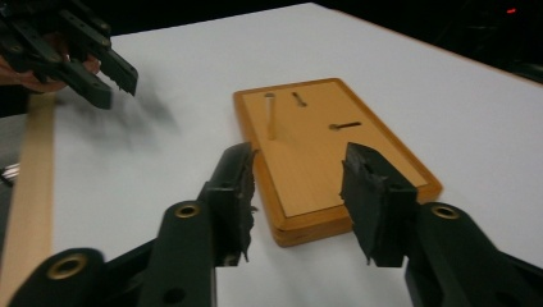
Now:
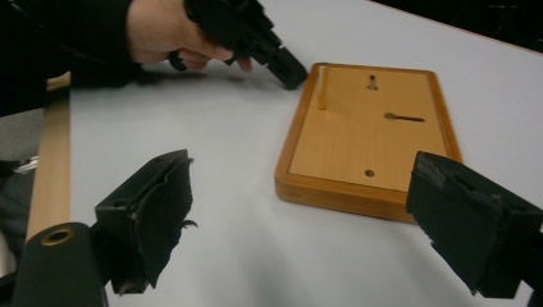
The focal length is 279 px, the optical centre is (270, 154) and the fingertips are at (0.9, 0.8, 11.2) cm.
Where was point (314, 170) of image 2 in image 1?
[308, 204]
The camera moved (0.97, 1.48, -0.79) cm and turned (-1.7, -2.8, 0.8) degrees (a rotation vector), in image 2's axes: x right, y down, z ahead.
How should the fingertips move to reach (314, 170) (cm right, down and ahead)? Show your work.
Same point in image 1: (308, 204)
Lens distortion: small
Without the rotation = (308, 204) rotated by (1.7, 2.8, -0.8) degrees = (322, 195)
Parallax in y = 195 - 170 = 25 px
Pixels from centre = 195 - 154 = 41 px
Depth = (focal length * move down - pixels from centre * move ahead) / parallax = (279 * 1.48 - 41 * (-0.79)) / 25 = (412.92 - (-32.39)) / 25 = 445.31 / 25 = 17.8 cm
Right of the camera = (x - centre x) * depth / focal length = (314 - 270) * 17.8 / 279 = 2.8 cm
Down from the camera = (y - centre y) * depth / focal length = (170 - 154) * 17.8 / 279 = 1.0 cm
From the fingertips = (right, down, depth) - fingertips = (2.8, 1.0, 17.8) - (0.9, 0.8, 11.2) = (1.9, 0.2, 6.6) cm
Between the fingers? no
